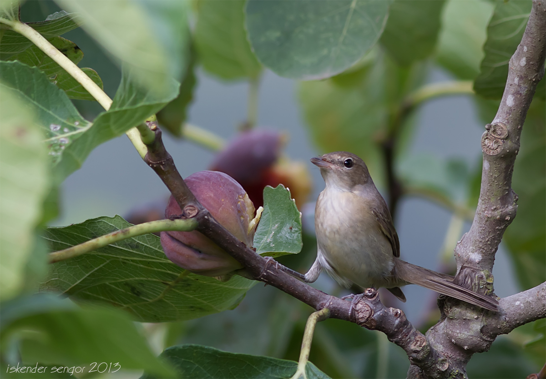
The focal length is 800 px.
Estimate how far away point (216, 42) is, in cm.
48.4
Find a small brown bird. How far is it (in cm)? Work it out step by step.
Position in the image: (368, 236)
Edges: (310, 159), (491, 310)
Span in pixels = sqrt((491 - 310)^2 + (310 - 159)^2) = 236 px
Real span ≈ 12.2 cm
Depth = focal length * real span / span in pixels = 800 * 12.2 / 236 = 41.4 cm
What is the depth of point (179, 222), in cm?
23.7
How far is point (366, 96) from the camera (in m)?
0.52
